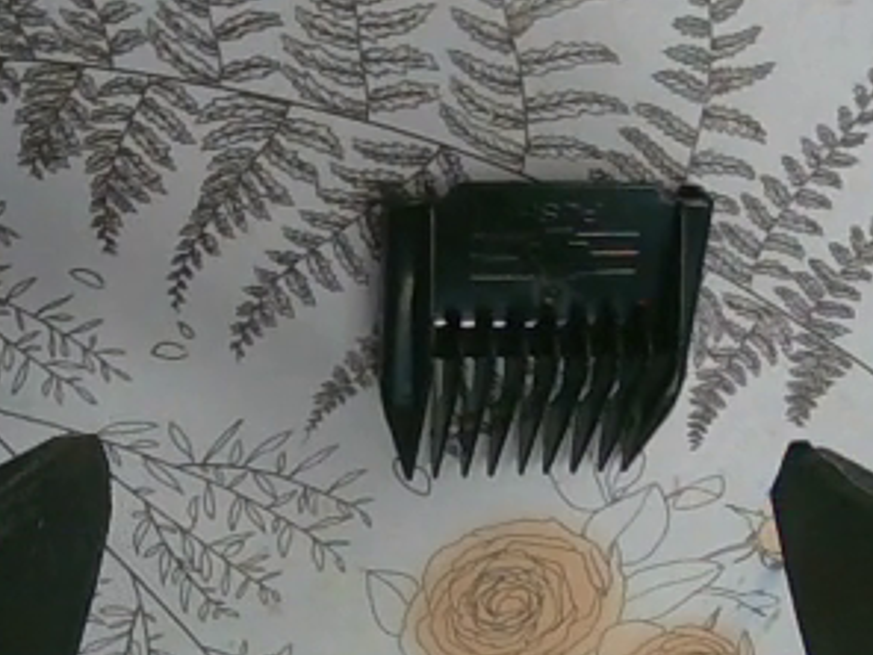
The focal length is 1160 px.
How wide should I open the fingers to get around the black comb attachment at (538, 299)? 0.048 metres.
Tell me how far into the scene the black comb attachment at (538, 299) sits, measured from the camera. 0.175 metres.
